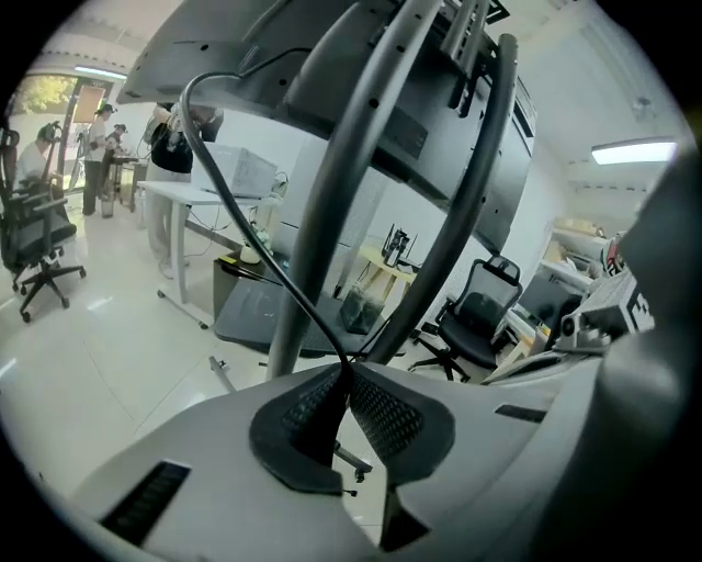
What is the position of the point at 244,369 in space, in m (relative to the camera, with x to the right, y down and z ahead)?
(-0.573, 0.508, 0.749)

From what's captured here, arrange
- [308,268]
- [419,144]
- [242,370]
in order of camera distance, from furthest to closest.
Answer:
[242,370]
[419,144]
[308,268]

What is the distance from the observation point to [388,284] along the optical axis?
1.036 metres

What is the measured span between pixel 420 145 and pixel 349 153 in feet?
0.615

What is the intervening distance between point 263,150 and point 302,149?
1001 mm

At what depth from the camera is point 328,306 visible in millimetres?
497

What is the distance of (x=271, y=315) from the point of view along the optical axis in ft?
1.169

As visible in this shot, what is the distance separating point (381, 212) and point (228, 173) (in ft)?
3.644

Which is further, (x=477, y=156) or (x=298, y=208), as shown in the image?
(x=298, y=208)

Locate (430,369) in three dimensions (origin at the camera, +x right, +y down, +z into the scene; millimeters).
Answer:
(756, 859, 1324)

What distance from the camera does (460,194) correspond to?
219 millimetres

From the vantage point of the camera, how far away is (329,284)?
122.6 cm

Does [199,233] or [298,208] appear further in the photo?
[199,233]

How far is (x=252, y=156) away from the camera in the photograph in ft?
2.282

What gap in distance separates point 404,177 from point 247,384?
3.461 feet

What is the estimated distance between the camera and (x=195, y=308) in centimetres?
84.2

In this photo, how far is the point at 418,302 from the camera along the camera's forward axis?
276mm

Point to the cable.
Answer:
[280, 274]
